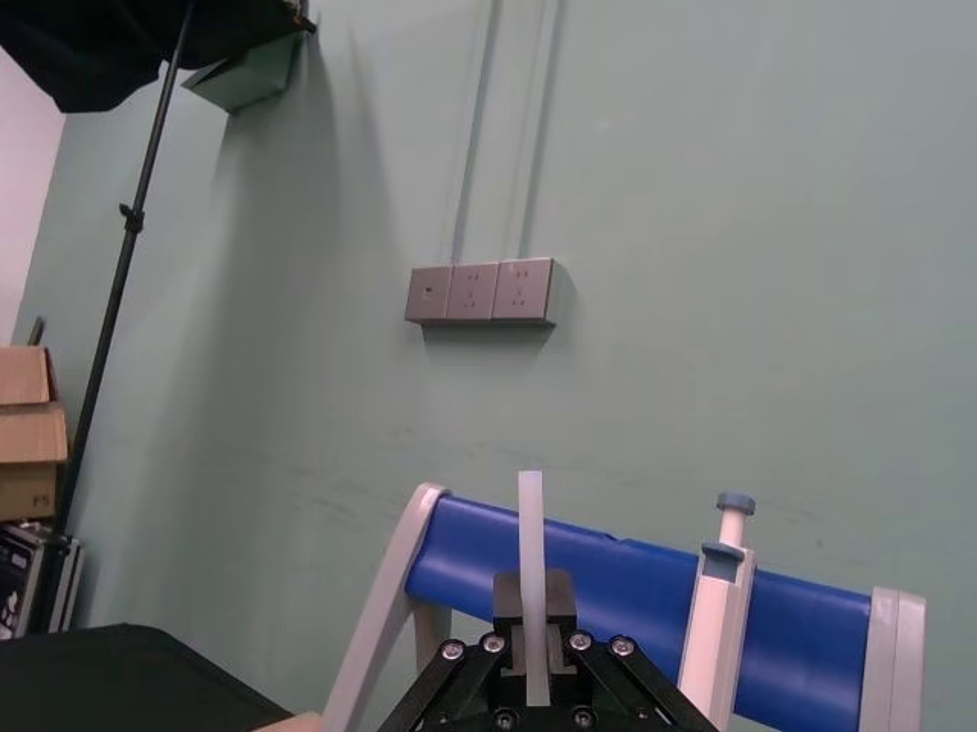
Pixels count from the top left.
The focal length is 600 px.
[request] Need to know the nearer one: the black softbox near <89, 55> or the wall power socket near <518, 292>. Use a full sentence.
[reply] Of the black softbox near <89, 55> and the wall power socket near <518, 292>, the camera is closer to the wall power socket.
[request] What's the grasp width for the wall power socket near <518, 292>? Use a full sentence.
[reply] The wall power socket near <518, 292> measures 93 mm across.
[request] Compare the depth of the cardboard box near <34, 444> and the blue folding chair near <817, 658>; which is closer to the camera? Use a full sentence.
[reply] Of the two, the cardboard box near <34, 444> and the blue folding chair near <817, 658>, the one nearest the camera is the blue folding chair.
